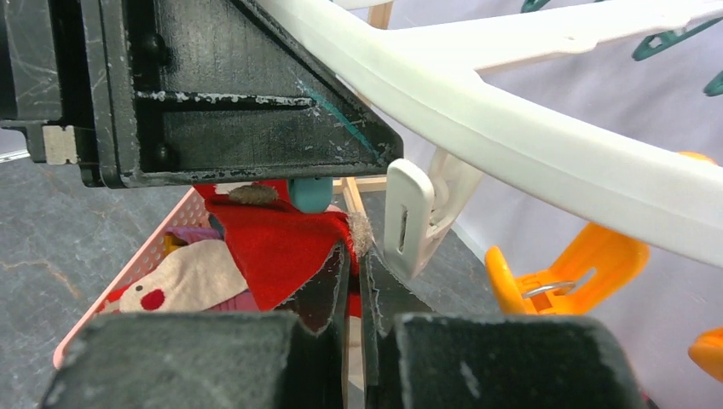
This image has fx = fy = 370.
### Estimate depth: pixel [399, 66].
Looks like 9.0 centimetres.

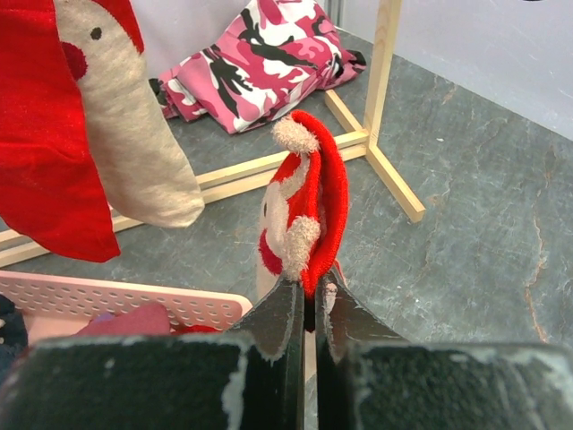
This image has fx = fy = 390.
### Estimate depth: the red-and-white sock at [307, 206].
Looks like 13.0 centimetres.

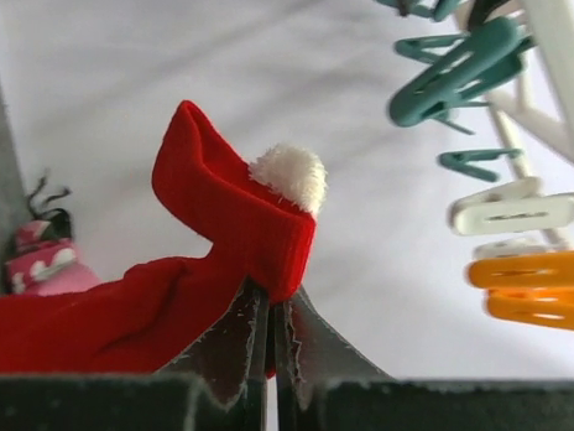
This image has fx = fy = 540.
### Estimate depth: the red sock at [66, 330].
Looks like 16.1 centimetres.

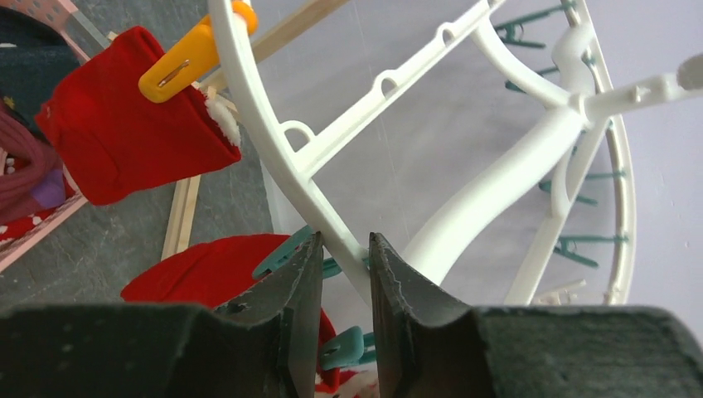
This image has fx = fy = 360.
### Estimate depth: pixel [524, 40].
Looks like 44.2 centimetres.

